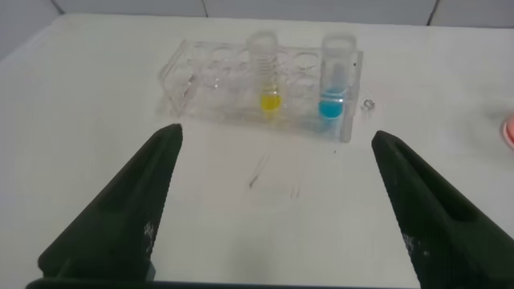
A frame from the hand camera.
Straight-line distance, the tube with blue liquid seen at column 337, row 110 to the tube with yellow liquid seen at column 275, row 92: 7 cm.
